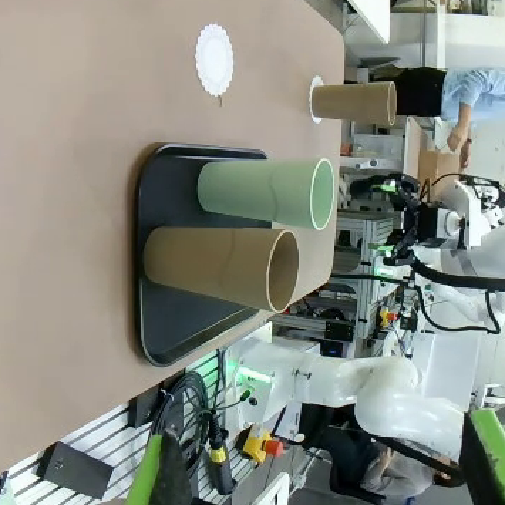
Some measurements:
The length of the tan cup at (239, 266) is about 7 inches.
Measured across, the tan cup at (239, 266) comes to 3 inches.
The 3D distance between the tan cup at (239, 266) and the green cup at (290, 192) comes to 5 inches.
